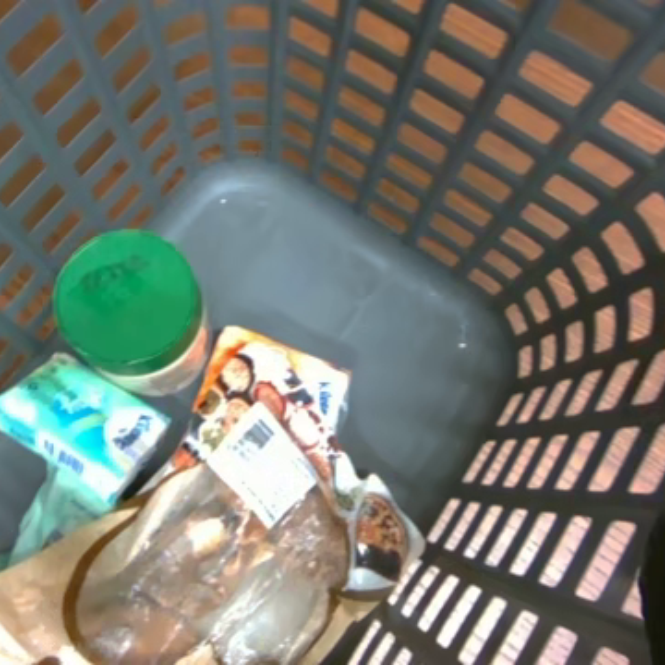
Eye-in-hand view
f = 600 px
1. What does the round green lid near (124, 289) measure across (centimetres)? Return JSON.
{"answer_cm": 7}
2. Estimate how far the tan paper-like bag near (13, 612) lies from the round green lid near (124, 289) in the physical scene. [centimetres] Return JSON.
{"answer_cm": 15}
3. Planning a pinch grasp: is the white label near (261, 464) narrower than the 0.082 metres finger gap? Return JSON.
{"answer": true}
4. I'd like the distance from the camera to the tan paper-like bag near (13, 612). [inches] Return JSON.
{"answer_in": 10}
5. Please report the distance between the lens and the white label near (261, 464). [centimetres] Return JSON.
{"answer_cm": 29}
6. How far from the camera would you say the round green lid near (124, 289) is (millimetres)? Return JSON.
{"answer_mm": 277}
